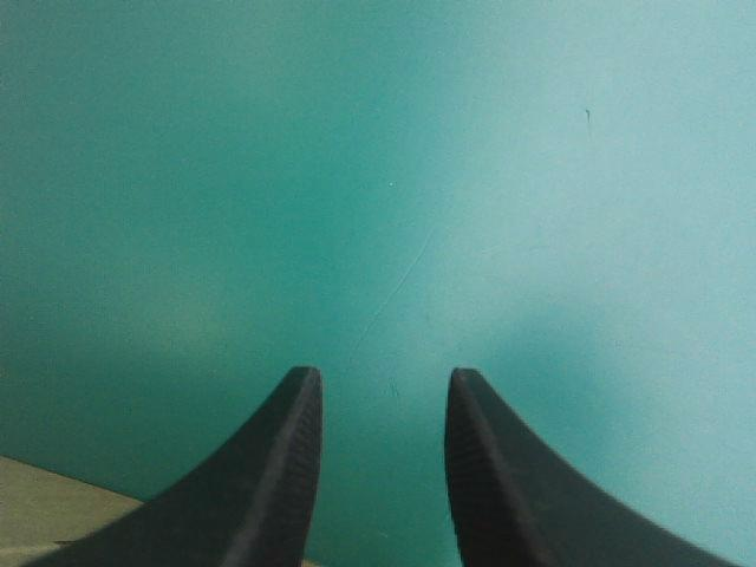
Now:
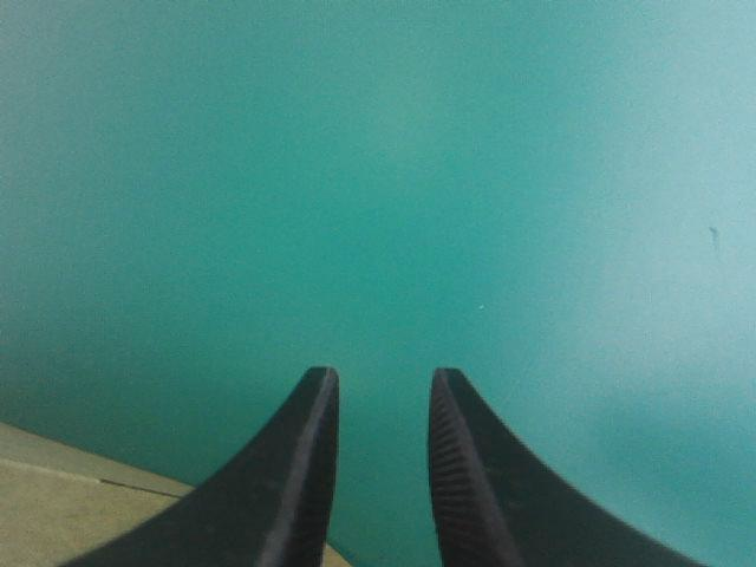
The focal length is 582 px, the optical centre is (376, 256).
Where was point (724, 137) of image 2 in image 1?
[595, 36]
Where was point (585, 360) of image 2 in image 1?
[480, 228]
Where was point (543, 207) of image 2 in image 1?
[446, 96]
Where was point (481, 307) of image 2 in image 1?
[390, 187]
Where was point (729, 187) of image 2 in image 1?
[597, 79]
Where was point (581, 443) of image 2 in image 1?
[477, 295]
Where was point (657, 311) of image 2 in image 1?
[539, 183]
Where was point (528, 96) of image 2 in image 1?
out of view
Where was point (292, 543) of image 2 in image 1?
on the gripper
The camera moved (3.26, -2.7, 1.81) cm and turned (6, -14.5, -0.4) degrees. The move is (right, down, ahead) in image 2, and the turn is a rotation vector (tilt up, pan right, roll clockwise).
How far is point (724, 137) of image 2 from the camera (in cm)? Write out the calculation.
Same point in image 1: (595, 36)
Lens distortion: small
Corrected for the turn = (595, 36) rotated by (-6, 14.5, 0.4) degrees = (775, 80)
Disparity in y = 80 − 137 = -57 px
Pixels from centre = 80 − 256 = -176 px
Depth = (focal length × move down − pixels from centre × move ahead) ÷ disparity = (582 × (-2.7) − (-176) × 1.81) ÷ (-57) = (-1571.4 − (-318.56)) ÷ (-57) = -1252.84 ÷ (-57) = 22.0 cm
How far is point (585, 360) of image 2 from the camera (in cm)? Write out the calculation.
Same point in image 1: (480, 228)
Lens distortion: small
Corrected for the turn = (480, 228) rotated by (-6, 14.5, 0.4) degrees = (643, 291)
Disparity in y = 291 − 360 = -69 px
Pixels from centre = 291 − 256 = 35 px
Depth = (focal length × move down − pixels from centre × move ahead) ÷ disparity = (582 × (-2.7) − 35 × 1.81) ÷ (-69) = (-1571.4 − 63.35) ÷ (-69) = -1634.75 ÷ (-69) = 23.7 cm
